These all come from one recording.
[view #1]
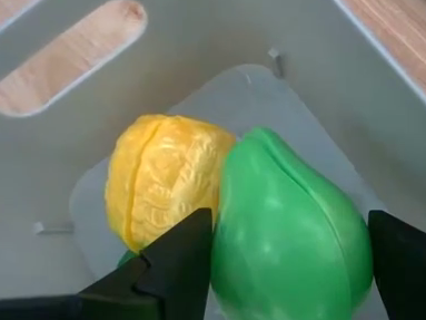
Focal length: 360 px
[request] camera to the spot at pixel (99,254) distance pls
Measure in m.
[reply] roughly 0.170 m
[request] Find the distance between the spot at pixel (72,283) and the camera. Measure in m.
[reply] roughly 0.155 m
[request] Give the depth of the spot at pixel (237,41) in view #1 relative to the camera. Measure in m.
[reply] roughly 0.150 m
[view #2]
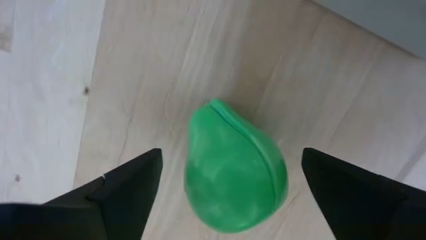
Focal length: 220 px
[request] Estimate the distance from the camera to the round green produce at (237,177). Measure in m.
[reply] roughly 0.088 m
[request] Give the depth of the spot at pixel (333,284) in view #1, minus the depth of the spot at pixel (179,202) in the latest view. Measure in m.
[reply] -0.055 m
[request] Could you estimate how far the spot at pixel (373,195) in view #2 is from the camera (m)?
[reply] roughly 0.065 m
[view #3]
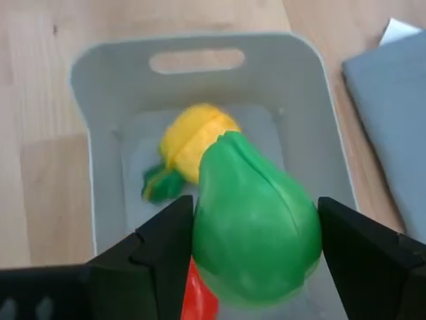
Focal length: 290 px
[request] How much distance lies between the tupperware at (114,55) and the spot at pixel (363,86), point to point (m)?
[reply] roughly 0.192 m
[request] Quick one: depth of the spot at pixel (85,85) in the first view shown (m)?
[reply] roughly 0.133 m
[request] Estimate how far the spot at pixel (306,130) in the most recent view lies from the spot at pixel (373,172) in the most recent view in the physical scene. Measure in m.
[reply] roughly 0.085 m
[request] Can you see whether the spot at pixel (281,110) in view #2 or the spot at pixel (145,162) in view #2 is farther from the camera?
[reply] the spot at pixel (281,110) in view #2
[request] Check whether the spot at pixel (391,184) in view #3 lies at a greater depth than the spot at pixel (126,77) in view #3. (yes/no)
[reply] yes
